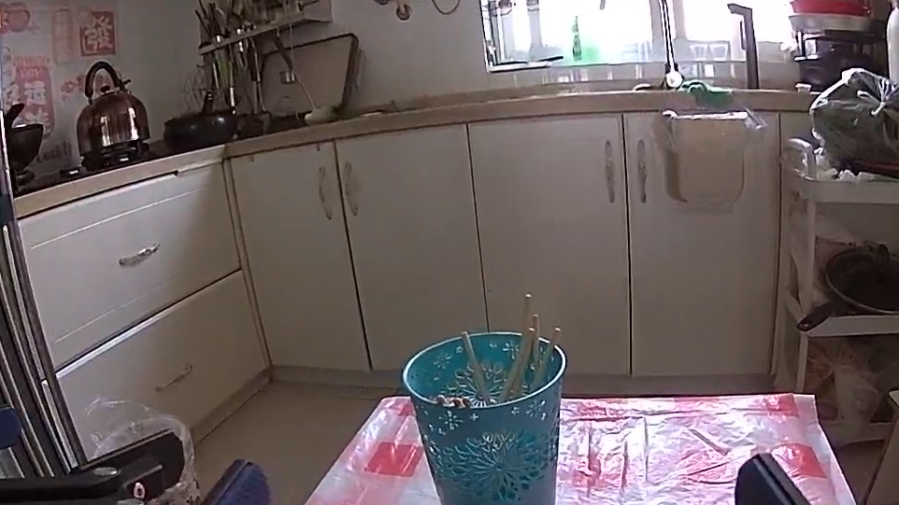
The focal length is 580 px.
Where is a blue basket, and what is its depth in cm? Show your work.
Location: (491, 456)
Opposite edges: (422, 441), (557, 450)
Size in pixels = √((557 - 422)² + (450 - 441)²) = 135 px
Real size ≈ 10.6 cm
Distance = focal length · real size / size in pixels = 580 · 10.6 / 135 = 45.5 cm
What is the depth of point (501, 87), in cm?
181.5
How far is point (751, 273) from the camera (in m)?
1.306
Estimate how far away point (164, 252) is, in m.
1.300
